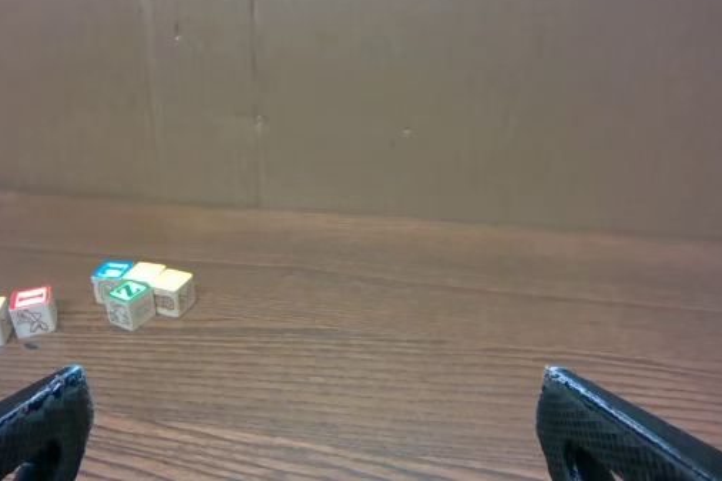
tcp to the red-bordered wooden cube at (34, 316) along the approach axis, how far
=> Still 0.251 metres.
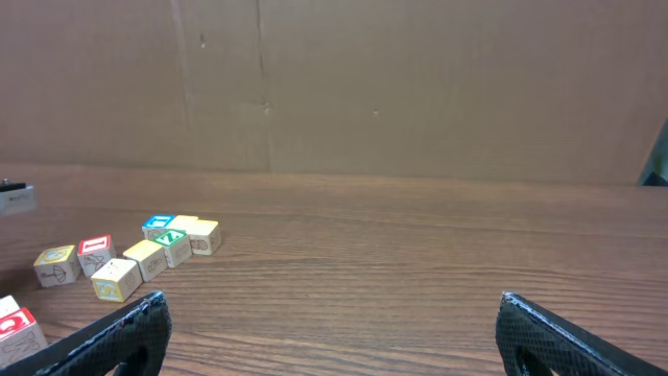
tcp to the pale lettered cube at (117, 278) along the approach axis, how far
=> Still 0.192 metres.
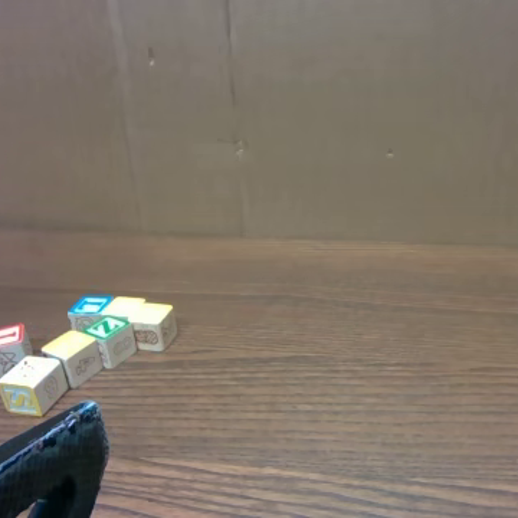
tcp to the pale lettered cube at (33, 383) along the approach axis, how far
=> Still 0.192 metres.
